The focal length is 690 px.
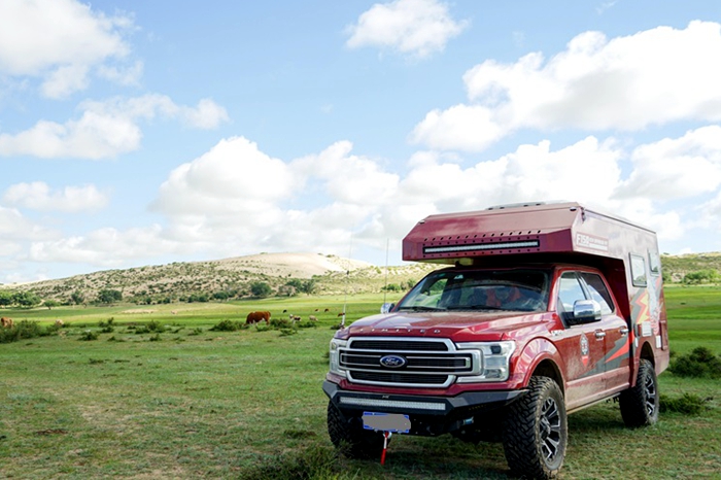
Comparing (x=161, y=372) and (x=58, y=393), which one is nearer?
(x=58, y=393)

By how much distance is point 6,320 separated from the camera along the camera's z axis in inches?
1716

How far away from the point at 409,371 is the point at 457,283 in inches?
83.7

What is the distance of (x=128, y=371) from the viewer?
61.3 ft

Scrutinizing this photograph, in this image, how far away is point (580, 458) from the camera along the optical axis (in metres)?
8.24

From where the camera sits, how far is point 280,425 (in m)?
10.3

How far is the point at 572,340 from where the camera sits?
813cm

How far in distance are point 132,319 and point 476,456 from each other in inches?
2434

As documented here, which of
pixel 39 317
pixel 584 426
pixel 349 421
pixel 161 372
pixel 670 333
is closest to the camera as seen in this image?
pixel 349 421

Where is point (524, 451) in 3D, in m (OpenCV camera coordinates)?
(1.62, 2.09, 6.84)

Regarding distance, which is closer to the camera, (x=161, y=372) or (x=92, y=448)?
(x=92, y=448)

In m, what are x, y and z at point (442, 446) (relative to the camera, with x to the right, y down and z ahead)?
(1.06, 2.68, 8.97)

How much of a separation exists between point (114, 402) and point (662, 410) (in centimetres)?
973

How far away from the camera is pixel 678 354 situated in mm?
20844

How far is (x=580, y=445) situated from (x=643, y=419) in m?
1.70

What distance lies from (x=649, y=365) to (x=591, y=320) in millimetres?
3160

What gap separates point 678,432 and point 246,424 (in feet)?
20.5

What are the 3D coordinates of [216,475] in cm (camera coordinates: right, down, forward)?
(-154, 253, 743)

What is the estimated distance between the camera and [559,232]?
8461 millimetres

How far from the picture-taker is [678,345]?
25781mm

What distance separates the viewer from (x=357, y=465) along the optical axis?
7.73 m

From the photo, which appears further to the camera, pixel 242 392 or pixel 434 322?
pixel 242 392

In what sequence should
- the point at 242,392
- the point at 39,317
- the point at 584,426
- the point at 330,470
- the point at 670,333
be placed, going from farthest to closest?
the point at 39,317 > the point at 670,333 > the point at 242,392 > the point at 584,426 > the point at 330,470
